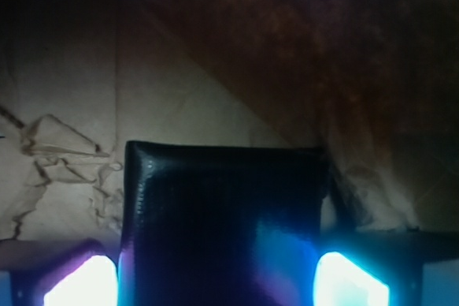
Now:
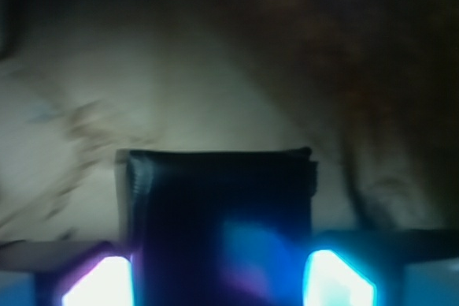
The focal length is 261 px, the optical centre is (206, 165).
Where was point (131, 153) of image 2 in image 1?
moved
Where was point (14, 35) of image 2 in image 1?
out of view
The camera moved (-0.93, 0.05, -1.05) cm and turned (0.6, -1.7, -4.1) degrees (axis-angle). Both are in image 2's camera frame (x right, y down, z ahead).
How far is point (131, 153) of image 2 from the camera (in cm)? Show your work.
Match in image 1: it moved, so can't triangulate
Depth by eye ~ 8.8 cm
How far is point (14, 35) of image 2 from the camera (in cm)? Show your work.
Match in image 1: out of view, so can't triangulate
Depth by eye ~ 8.3 cm
